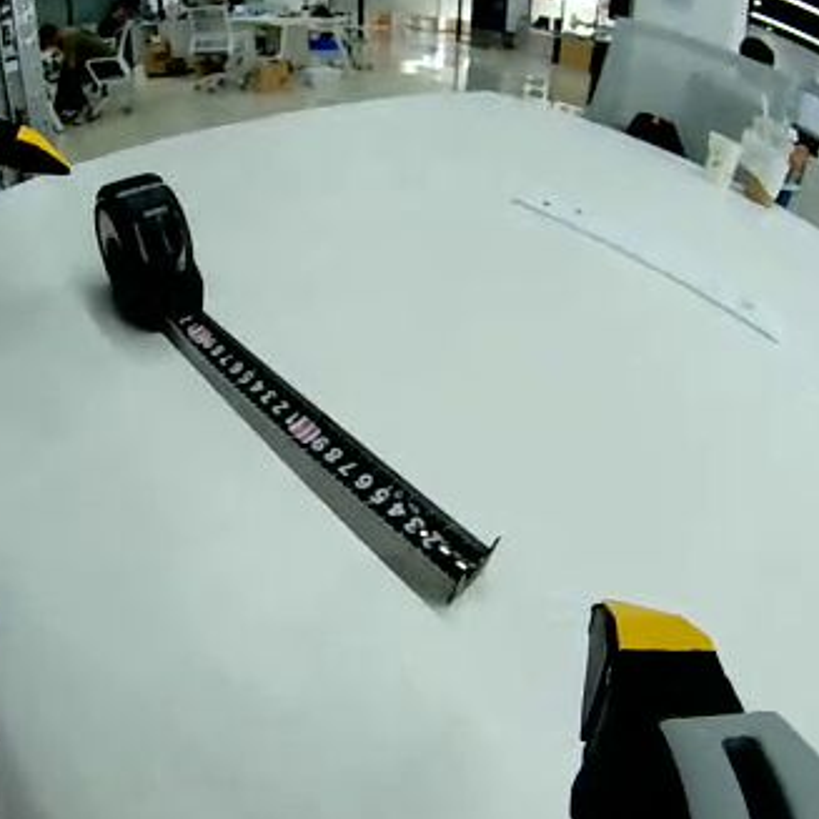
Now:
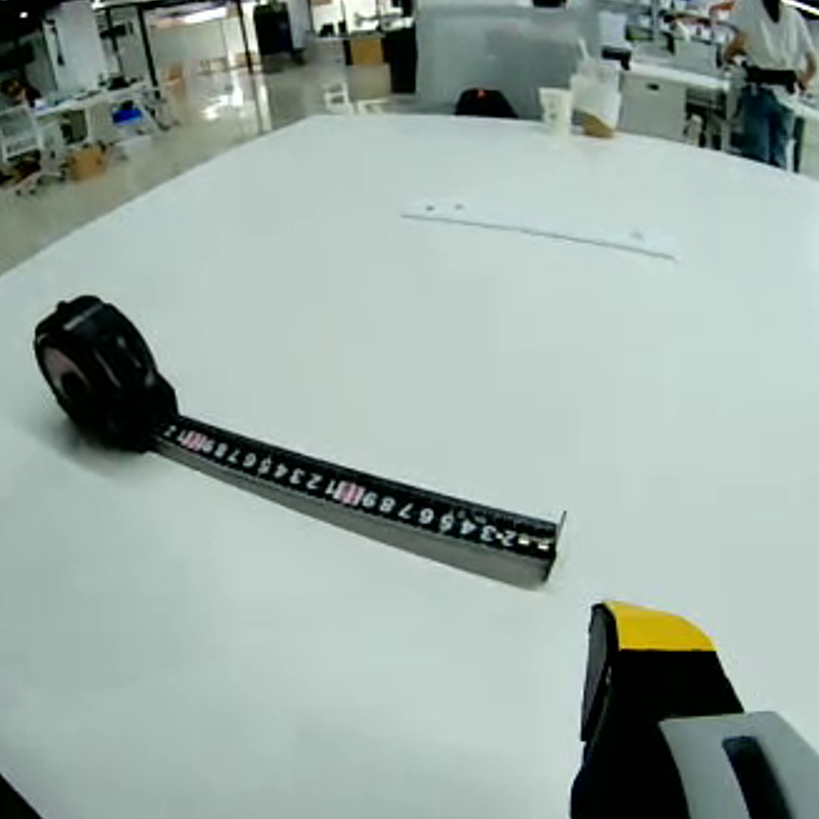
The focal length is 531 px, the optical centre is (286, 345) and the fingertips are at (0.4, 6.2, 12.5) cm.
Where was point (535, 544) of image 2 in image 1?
[454, 559]
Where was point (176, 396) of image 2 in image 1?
[203, 291]
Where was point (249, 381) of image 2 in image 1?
[283, 304]
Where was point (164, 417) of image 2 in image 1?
[186, 305]
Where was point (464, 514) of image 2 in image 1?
[401, 496]
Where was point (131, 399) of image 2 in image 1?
[157, 278]
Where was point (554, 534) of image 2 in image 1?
[481, 558]
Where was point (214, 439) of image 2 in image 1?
[216, 339]
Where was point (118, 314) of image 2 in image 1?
[172, 197]
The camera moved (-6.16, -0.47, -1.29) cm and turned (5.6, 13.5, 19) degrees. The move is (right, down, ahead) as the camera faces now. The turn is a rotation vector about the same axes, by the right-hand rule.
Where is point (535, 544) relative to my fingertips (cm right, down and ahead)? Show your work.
Match in image 1: (454, 559)
Lens distortion: too large to triangulate
Estimated depth ≈ 20.1 cm
Right of the camera ≈ 10.8 cm
Down from the camera ≈ 8.6 cm
From the fingertips = (right, down, depth) - fingertips = (10.8, 8.6, 20.1) - (0.4, 6.2, 12.5) = (10.4, 2.4, 7.6) cm
Between the fingers? no
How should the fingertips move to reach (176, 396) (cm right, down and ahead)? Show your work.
Match in image 1: (203, 291)
Lens distortion: small
Without the rotation = (203, 291) rotated by (-5.6, -13.5, -19) degrees = (64, 394)
Disparity in x = 64 - 176 = -112 px
Pixels from centre = 64 - 286 = -222 px
Depth = (focal length * move right - pixels from centre * move ahead) / disparity = (531 * (-6.16) - (-222) * (-1.29)) / (-112) = (-3270.96 - 286.38) / (-112) = -3557.34 / (-112) = 31.8 cm
Right of the camera = (x - centre x) * depth / focal length = (176 - 286) * 31.8 / 531 = -6.6 cm
Down from the camera = (y - centre y) * depth / focal length = (396 - 345) * 31.8 / 531 = 3.1 cm
From the fingertips = (right, down, depth) - fingertips = (-6.6, 3.1, 31.8) - (0.4, 6.2, 12.5) = (-7.0, -3.1, 19.3) cm
Between the fingers? no
